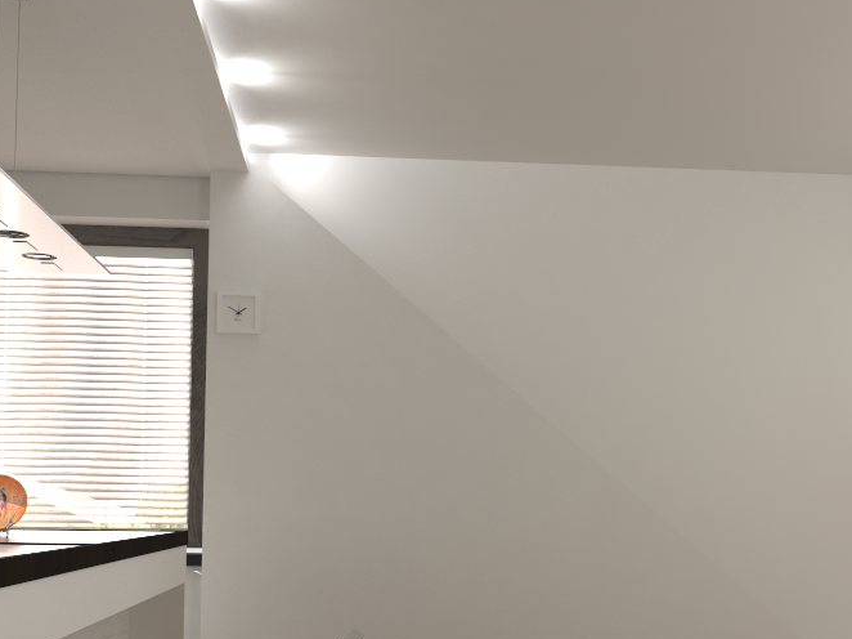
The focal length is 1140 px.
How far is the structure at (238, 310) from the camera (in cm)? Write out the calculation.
Edge pixels: (216, 312), (260, 312)
Actual size ≈ 18.7 cm
Size in the image = 260 - 216 = 44 px
Depth = focal length · actual size / size in the image = 1140 · 18.7 / 44 = 484.5 cm
